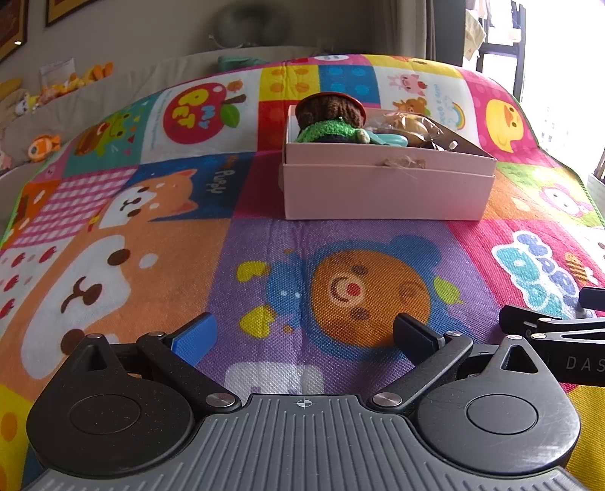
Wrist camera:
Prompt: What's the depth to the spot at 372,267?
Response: Around 19.8 cm.

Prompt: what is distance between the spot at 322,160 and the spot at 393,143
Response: I'd say 8.7 cm.

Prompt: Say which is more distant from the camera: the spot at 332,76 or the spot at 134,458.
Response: The spot at 332,76 is further away.

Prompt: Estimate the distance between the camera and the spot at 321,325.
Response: Roughly 15.9 cm from the viewpoint.

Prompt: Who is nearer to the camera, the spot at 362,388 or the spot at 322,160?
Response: The spot at 362,388.

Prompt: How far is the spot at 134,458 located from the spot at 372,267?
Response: Straight line: 18.3 cm.

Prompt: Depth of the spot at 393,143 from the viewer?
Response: Depth: 25.1 cm.

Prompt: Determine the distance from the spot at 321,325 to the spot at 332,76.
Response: My estimate is 42.8 cm.

